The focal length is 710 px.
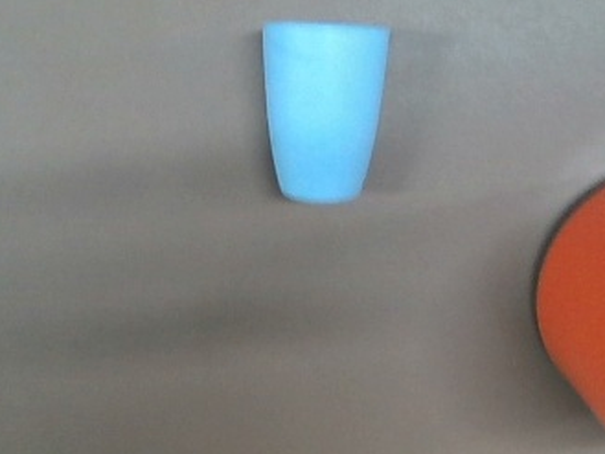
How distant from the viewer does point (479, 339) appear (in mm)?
520

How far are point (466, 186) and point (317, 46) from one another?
0.490 ft

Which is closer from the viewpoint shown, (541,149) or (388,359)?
(541,149)

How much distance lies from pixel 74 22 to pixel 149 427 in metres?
0.299

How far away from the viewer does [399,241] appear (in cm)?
51.2

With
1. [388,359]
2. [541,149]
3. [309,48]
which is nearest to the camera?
[309,48]

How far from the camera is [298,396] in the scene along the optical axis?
0.540 meters

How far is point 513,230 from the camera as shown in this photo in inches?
19.80

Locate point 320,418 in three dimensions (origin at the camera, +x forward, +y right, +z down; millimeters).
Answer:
(542, 14, 149)

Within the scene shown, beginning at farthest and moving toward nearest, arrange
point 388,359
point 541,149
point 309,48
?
point 388,359
point 541,149
point 309,48

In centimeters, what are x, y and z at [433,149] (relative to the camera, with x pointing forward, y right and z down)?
(49.8, 9.1, -5.3)

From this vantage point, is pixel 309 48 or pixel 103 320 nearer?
pixel 309 48

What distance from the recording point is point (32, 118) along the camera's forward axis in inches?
20.21

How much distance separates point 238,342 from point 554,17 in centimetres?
31.6

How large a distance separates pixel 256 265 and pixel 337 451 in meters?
0.162

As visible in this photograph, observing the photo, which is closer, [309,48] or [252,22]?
[309,48]

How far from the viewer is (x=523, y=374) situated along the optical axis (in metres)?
0.523

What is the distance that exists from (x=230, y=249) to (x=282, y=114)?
11.5cm

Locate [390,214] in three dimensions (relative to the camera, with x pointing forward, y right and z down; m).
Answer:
(0.508, 0.063, -0.008)

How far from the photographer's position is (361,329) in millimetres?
526

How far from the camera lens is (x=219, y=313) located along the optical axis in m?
0.531

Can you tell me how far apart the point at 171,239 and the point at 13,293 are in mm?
128

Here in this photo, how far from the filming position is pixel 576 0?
47.1 centimetres
